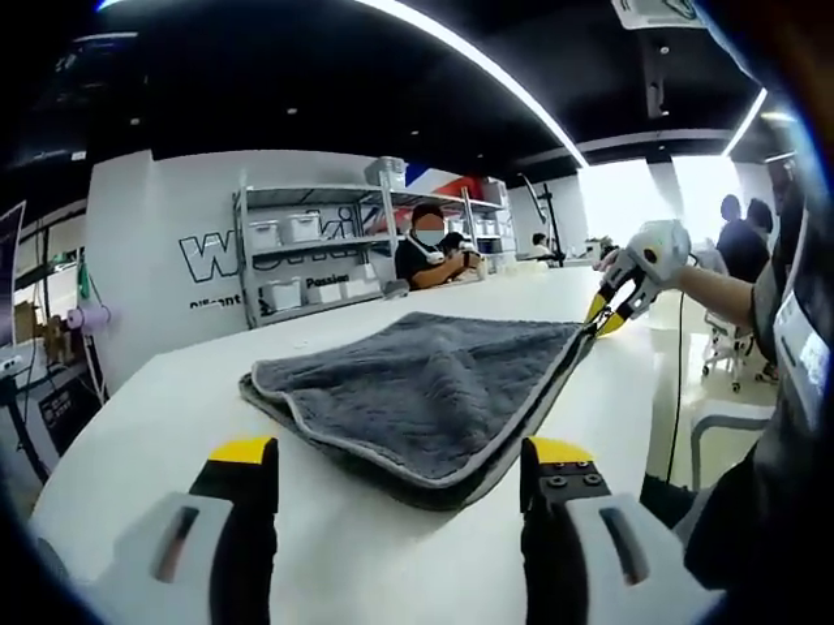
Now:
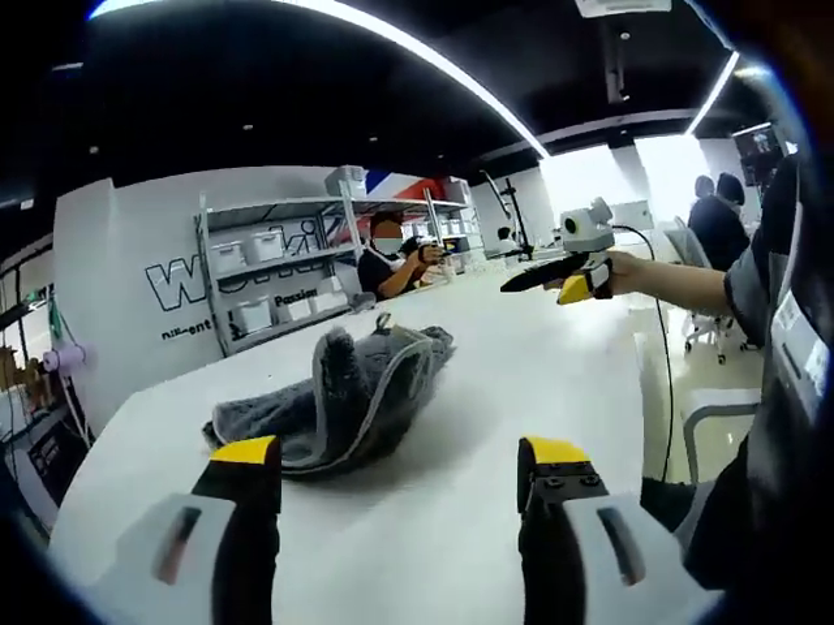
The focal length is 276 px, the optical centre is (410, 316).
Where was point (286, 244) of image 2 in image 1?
[322, 228]
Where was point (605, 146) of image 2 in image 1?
[643, 160]
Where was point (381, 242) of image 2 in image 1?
[422, 234]
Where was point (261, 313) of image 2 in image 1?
[292, 292]
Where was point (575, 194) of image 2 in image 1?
[610, 207]
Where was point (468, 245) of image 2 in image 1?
[501, 247]
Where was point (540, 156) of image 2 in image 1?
[578, 165]
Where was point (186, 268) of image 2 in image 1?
[221, 243]
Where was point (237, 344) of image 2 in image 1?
[266, 319]
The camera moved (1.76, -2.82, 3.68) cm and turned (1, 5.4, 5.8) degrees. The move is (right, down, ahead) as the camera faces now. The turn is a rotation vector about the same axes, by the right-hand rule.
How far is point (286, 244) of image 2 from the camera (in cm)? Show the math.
Match in image 1: (322, 228)
Lens distortion: too large to triangulate
Estimated depth ≈ 318.0 cm
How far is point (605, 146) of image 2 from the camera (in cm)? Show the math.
Match in image 1: (643, 160)
Lens distortion: too large to triangulate
Estimated depth ≈ 404.8 cm
